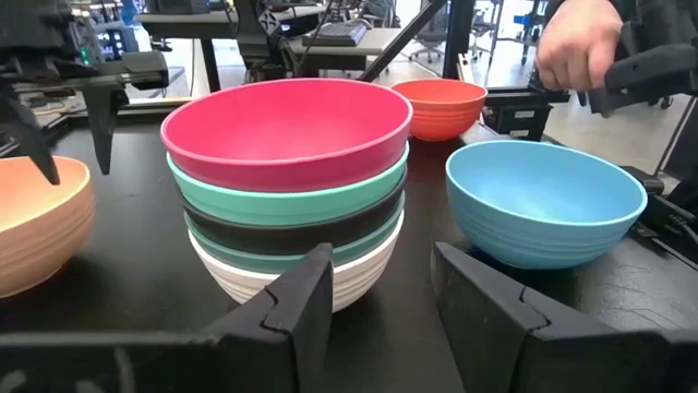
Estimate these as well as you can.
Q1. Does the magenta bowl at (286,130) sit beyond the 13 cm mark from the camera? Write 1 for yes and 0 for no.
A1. 1

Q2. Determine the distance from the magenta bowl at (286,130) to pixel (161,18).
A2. around 108.1 cm

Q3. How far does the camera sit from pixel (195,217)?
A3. around 18.6 cm

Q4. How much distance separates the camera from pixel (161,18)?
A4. around 107.8 cm

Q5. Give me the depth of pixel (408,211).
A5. around 38.6 cm

